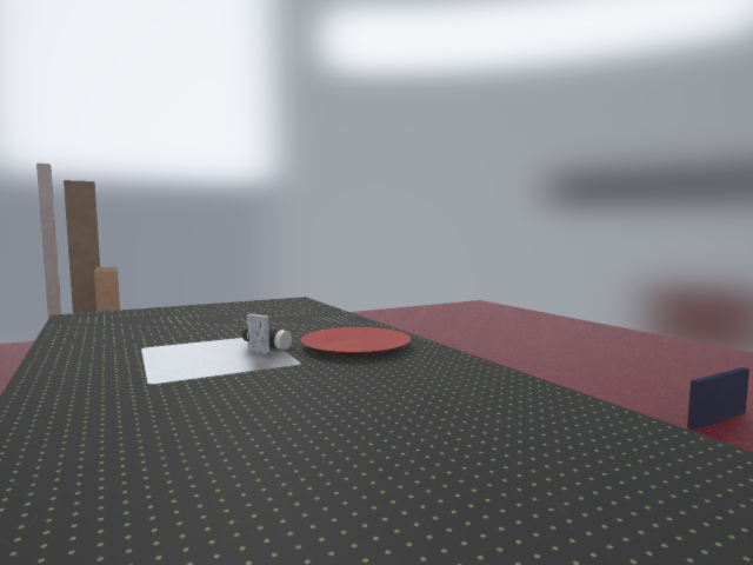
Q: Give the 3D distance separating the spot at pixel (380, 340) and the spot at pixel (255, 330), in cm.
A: 30
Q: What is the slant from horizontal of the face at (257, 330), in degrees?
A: 90
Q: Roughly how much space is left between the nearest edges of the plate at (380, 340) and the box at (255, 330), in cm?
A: 7
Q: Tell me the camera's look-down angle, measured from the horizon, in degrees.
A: 6
